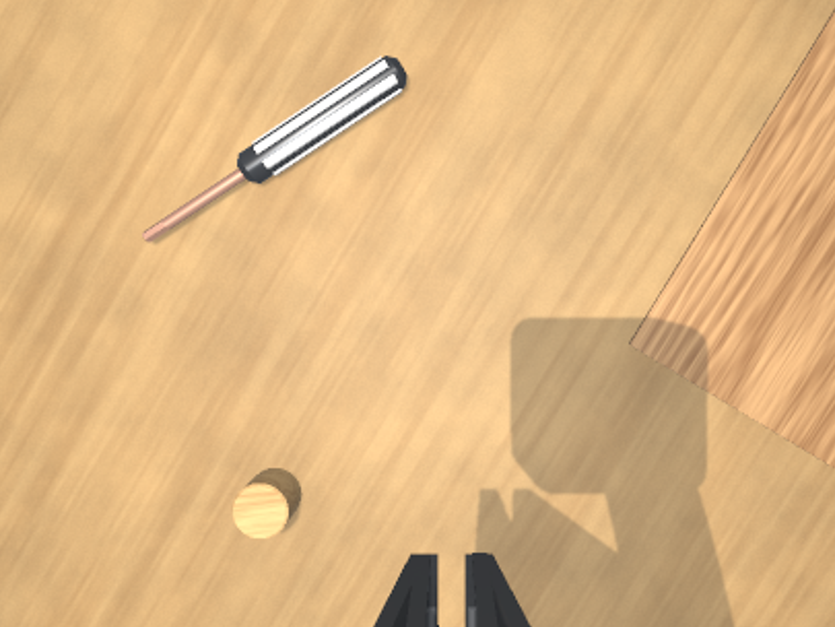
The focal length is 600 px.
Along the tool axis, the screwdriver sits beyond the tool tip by 13.8 centimetres.
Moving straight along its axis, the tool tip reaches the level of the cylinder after 12.6 centimetres.
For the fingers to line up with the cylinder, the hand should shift 7.1 centimetres left.
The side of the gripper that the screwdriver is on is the left.
